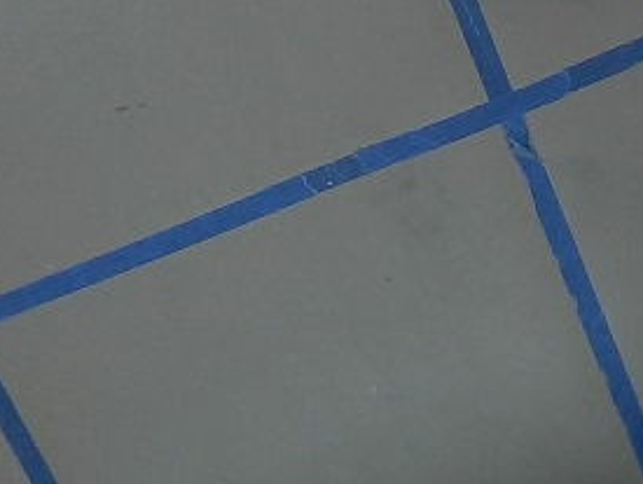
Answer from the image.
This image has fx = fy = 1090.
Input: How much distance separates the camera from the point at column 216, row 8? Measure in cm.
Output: 41.7
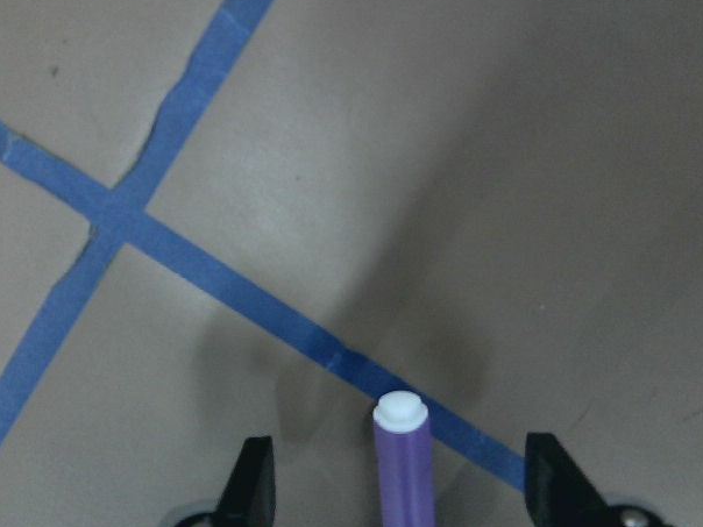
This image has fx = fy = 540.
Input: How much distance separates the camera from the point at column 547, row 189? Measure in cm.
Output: 14.2
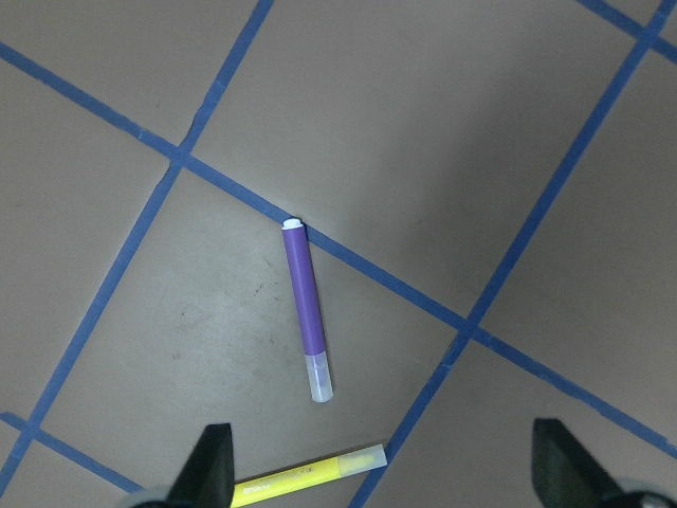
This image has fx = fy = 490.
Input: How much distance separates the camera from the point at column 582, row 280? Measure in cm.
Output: 35.8
